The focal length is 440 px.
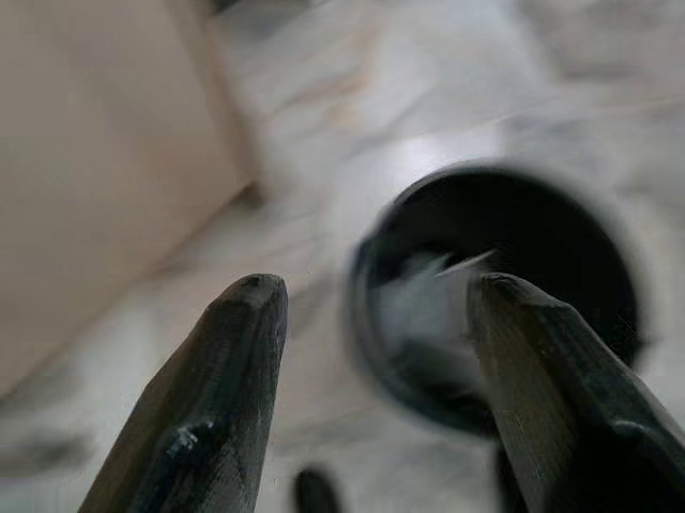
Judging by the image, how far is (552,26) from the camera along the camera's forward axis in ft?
2.915

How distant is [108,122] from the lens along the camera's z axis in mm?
387

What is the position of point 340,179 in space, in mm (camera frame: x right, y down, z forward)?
(-8, -145, 788)

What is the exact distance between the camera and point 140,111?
40.6cm

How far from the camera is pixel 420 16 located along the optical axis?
0.884 meters

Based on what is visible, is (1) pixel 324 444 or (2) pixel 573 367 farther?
(1) pixel 324 444

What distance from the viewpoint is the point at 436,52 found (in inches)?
33.83

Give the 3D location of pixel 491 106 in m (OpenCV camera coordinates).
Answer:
(0.281, -0.294, 0.830)

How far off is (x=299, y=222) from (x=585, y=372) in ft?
2.373

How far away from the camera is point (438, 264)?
0.627 m

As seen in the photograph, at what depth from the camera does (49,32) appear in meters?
0.300

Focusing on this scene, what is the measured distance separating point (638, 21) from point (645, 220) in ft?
1.460

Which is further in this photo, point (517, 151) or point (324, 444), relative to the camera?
point (517, 151)

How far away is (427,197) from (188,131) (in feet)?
0.889

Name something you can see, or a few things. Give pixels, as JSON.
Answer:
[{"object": "bin", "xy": [503, 213]}]

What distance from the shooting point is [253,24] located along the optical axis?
0.863 metres

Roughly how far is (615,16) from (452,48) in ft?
1.200

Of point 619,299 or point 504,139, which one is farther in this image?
point 504,139
